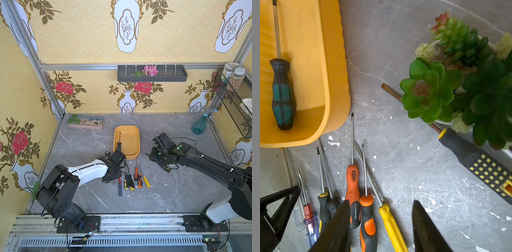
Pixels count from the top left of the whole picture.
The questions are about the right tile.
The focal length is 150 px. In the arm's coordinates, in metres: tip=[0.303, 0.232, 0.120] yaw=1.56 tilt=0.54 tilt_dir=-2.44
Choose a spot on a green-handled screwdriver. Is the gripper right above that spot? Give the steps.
Green-handled screwdriver: pixel (282, 93)
Going straight down, the gripper lands at: (407, 157)
Error right in the picture ~ -0.201 m
Error up in the picture ~ 0.086 m
Picture right, in the arm's axes = (cos(yaw), sin(yaw)) = (cos(1.56), sin(1.56)) = (0.011, 1.000)
Picture up, in the arm's axes = (-sin(yaw), cos(yaw)) = (-1.000, 0.011)
Move = error right * picture right + error up * picture up = -0.201 * (0.011, 1.000) + 0.086 * (-1.000, 0.011) = (-0.088, -0.200) m
Goal = tip + move = (0.303, 0.232) + (-0.088, -0.200) = (0.215, 0.032) m
Length of the move = sqrt((-0.088)**2 + (-0.200)**2) = 0.219 m
Lined up (within 0.02 m)? 0.219 >= 0.02, so no
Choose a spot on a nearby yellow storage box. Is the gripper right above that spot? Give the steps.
Nearby yellow storage box: pixel (332, 65)
Going straight down, the gripper lands at: (407, 157)
Error right in the picture ~ -0.083 m
Error up in the picture ~ 0.109 m
Picture right, in the arm's axes = (cos(yaw), sin(yaw)) = (cos(1.56), sin(1.56)) = (0.011, 1.000)
Picture up, in the arm's axes = (-sin(yaw), cos(yaw)) = (-1.000, 0.011)
Move = error right * picture right + error up * picture up = -0.083 * (0.011, 1.000) + 0.109 * (-1.000, 0.011) = (-0.110, -0.082) m
Goal = tip + move = (0.303, 0.232) + (-0.110, -0.082) = (0.193, 0.150) m
Length of the move = sqrt((-0.110)**2 + (-0.082)**2) = 0.137 m
Lined up (within 0.02 m)? 0.137 >= 0.02, so no
